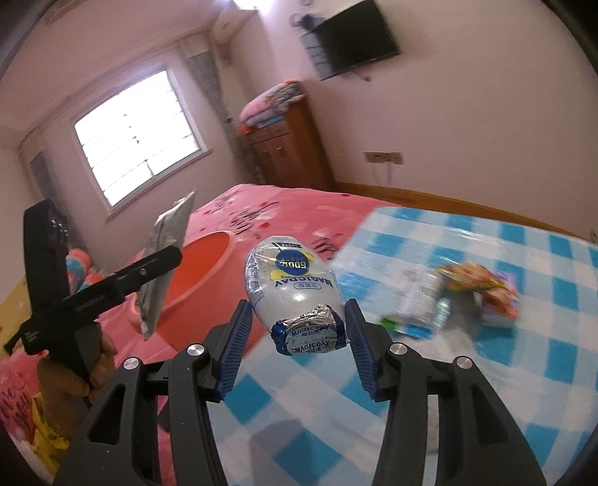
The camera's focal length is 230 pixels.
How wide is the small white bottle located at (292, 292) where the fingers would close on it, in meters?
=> I'd estimate 0.047 meters.
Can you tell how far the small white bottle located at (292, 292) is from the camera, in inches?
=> Its depth is about 4.4 inches.
